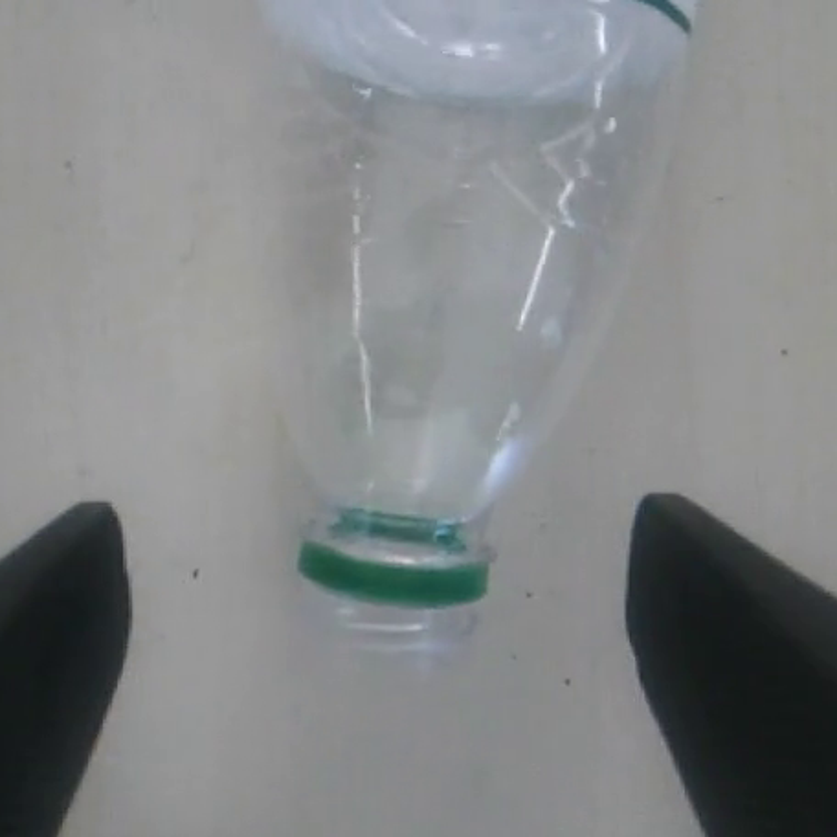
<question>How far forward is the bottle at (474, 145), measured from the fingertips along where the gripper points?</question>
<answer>Approximately 0.083 meters.</answer>
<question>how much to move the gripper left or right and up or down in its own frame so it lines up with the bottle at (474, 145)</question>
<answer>Move 0.017 meters to the right and 0.056 meters up.</answer>
